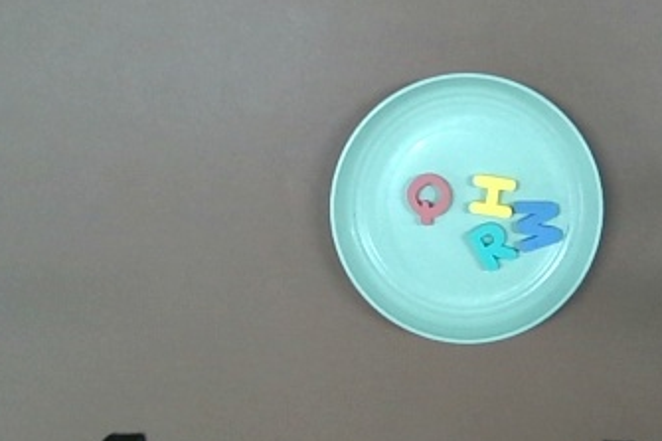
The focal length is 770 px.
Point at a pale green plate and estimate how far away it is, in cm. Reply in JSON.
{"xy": [380, 271], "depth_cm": 58.5}
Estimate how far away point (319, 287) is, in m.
0.60
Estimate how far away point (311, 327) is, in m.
0.60
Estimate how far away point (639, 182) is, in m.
0.58
